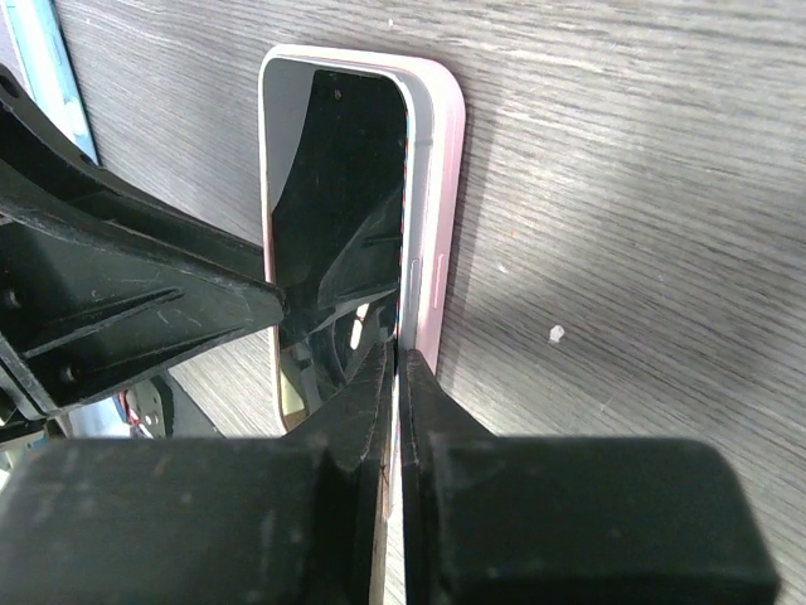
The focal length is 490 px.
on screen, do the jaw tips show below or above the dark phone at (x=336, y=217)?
Below.
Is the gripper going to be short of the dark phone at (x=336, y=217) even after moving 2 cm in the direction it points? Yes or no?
Yes.
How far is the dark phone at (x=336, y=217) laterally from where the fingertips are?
Left by 1.9 cm.
